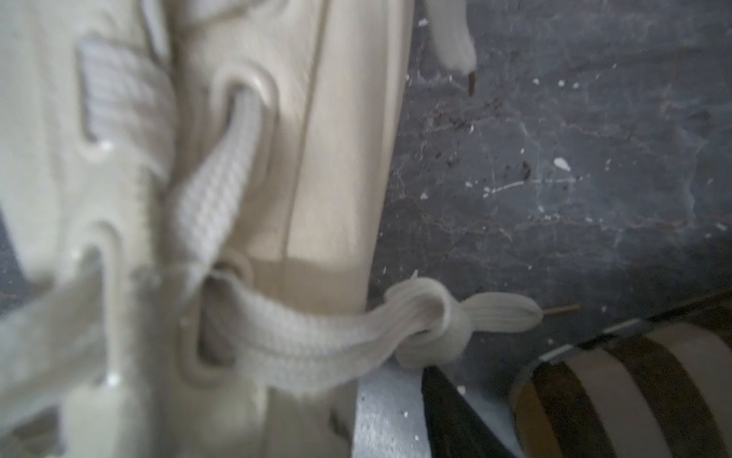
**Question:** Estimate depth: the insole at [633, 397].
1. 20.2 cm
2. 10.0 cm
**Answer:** 2

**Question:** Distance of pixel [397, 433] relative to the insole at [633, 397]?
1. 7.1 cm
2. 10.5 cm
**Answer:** 2

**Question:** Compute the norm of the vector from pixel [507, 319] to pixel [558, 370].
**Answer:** 3.0 cm.

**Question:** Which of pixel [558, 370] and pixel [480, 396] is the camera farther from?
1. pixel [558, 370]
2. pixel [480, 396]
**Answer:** 2

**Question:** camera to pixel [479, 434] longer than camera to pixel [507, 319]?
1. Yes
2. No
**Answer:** 2

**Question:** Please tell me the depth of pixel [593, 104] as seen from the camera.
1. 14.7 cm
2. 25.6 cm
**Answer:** 1

